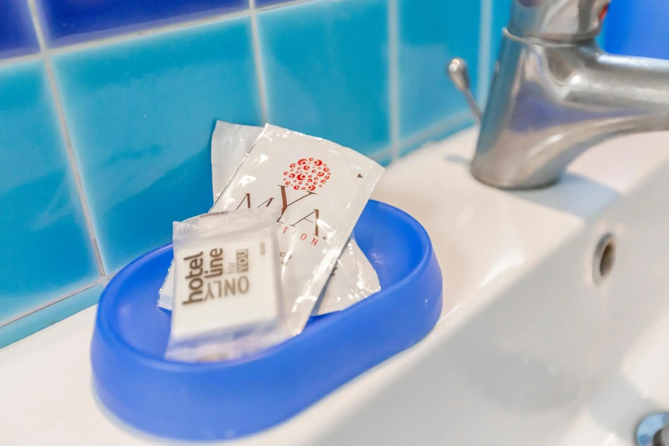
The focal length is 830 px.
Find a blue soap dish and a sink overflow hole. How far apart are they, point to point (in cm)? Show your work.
Blue soap dish: pixel (273, 366), depth ≈ 25.6 cm
Sink overflow hole: pixel (604, 258), depth ≈ 36.8 cm
Offset across the image ≈ 14.1 cm
Depth offset = 36.8 - 25.6 = 11.2 cm
Total distance = √(offset across the image² + depth offset²) = √(14.1² + 11.2²) = 18.0 cm
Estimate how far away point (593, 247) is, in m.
0.356
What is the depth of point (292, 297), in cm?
28.1
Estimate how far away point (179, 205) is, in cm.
32.6
